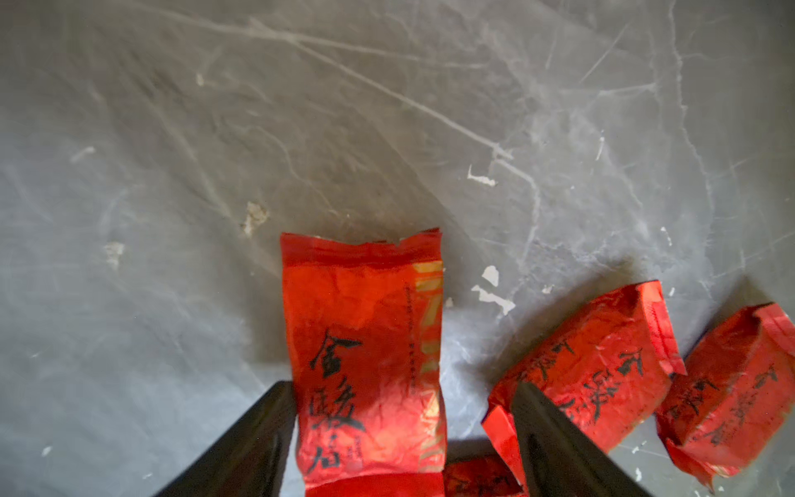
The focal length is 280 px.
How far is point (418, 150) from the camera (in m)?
0.104
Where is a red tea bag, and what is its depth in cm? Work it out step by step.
Position in the image: (362, 294)
Edge pixels: (292, 366), (438, 362)
Span in the image = √((438 − 292)² + (366 − 362)²) = 146 px
Real span ≈ 4.7 cm
Distance from the camera = focal length × real span / span in the image = 280 × 4.7 / 146 = 9.0 cm
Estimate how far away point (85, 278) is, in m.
0.089
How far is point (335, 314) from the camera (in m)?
0.088
